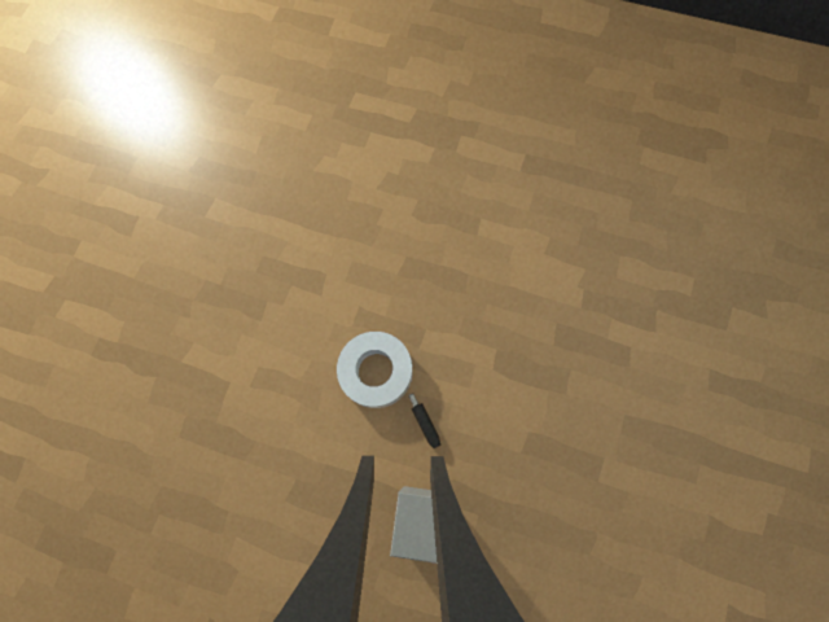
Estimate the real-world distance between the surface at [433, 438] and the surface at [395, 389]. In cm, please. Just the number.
5
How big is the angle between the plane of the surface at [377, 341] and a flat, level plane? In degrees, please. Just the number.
0
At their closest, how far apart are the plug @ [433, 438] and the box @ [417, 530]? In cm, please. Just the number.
3
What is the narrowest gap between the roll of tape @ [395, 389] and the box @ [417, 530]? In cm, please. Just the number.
7
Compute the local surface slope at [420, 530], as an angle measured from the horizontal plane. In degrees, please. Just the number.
0
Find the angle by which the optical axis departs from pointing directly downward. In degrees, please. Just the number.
16
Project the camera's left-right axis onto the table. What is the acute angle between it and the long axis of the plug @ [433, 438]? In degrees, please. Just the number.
63
